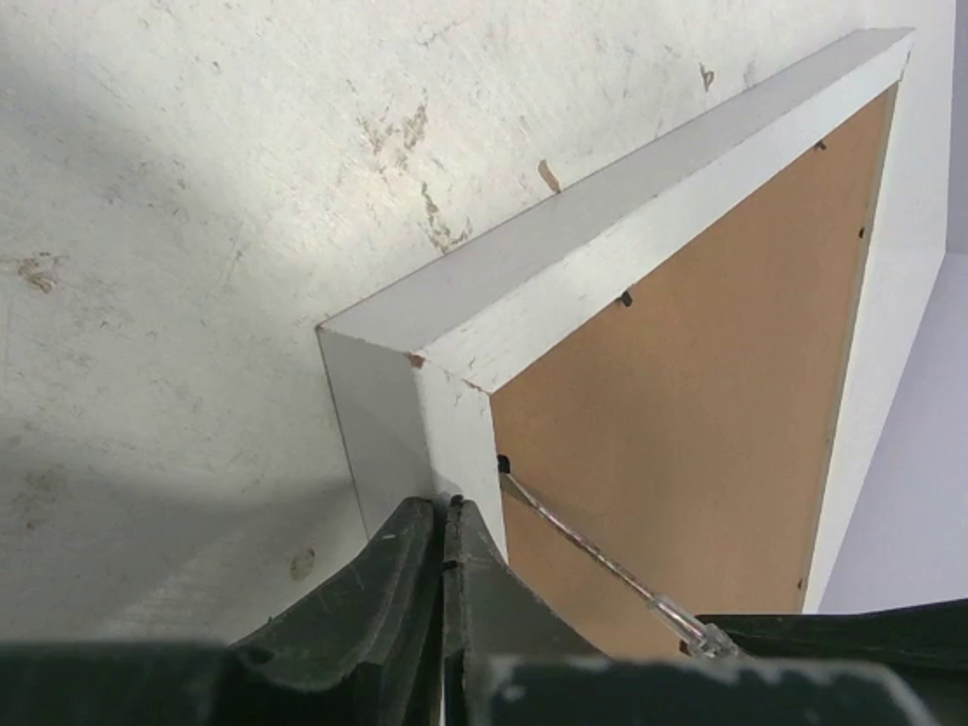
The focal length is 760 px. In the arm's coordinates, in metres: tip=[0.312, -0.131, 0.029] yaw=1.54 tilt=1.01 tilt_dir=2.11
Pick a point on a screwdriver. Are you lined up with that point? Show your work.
Screwdriver: pixel (704, 639)
Going straight down, the gripper lands at: (363, 481)
Error right in the picture ≈ 0.053 m
Error up in the picture ≈ -0.046 m
Picture right, in the arm's axes = (cos(yaw), sin(yaw)) = (cos(1.54), sin(1.54)) = (0.031, 1.000)
Picture up, in the arm's axes = (-sin(yaw), cos(yaw)) = (-1.000, 0.031)
Move = error right × picture right + error up × picture up = 0.053 × (0.031, 1.000) + (-0.046) × (-1.000, 0.031) = (0.048, 0.052) m
Target = tip + move = (0.312, -0.131) + (0.048, 0.052) = (0.360, -0.079) m
Length of the move = √(0.048² + 0.052²) = 0.071 m
Lined up (within 0.02 m)? 0.071 ≥ 0.02, so no
